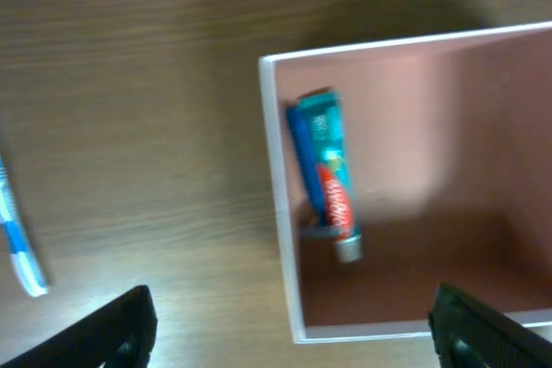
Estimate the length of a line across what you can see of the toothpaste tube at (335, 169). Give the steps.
Real size ≈ 14.8 cm
Edge pixels: (317, 94), (357, 259)
Apparent size = √((357 − 317)² + (259 − 94)²) = 170 px
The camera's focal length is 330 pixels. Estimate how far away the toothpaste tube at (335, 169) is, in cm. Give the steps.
Depth = focal length × real size ÷ apparent size = 330 × 14.8 ÷ 170 = 28.7 cm
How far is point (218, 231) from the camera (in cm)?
31.3
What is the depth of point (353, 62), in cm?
26.7
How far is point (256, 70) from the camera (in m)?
0.277
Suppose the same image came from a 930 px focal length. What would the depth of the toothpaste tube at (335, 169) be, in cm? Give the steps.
Depth = focal length × real size ÷ apparent size = 930 × 14.8 ÷ 170 = 81.0 cm
